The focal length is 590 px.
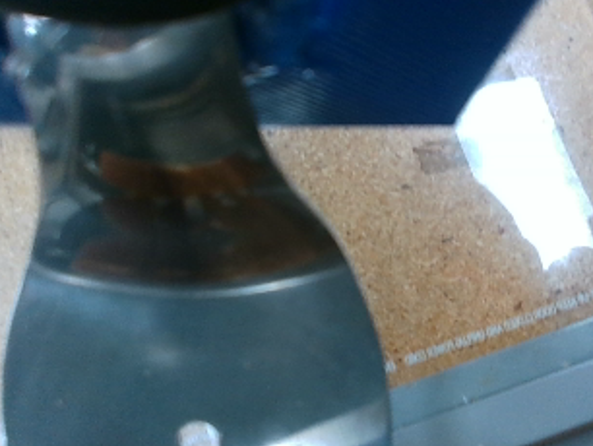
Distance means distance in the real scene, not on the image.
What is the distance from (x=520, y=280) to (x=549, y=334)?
66mm

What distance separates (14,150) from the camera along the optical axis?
9.18 inches

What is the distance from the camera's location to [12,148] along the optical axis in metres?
0.23

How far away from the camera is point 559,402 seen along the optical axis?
148mm

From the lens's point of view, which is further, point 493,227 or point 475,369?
point 493,227

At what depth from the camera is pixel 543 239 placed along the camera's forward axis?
217 millimetres

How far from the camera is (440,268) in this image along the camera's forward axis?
0.721ft

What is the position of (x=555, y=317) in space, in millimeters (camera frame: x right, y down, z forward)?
(94, 34, 216)

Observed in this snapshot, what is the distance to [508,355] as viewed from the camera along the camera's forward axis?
15.4cm

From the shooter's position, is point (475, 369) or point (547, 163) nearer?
point (475, 369)

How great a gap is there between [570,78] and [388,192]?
0.260ft

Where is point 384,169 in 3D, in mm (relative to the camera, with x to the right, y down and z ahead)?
(33, -20, 222)

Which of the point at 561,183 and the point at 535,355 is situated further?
the point at 561,183

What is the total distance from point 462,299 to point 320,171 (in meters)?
0.07

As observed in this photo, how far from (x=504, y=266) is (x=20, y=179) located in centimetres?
18.7

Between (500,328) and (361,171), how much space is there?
0.253ft

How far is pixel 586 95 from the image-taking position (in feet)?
0.71

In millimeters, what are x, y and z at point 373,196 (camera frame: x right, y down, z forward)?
(29, -10, 222)

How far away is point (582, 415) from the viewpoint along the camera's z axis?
146mm

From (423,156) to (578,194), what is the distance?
5.8 centimetres

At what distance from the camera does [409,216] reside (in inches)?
8.71
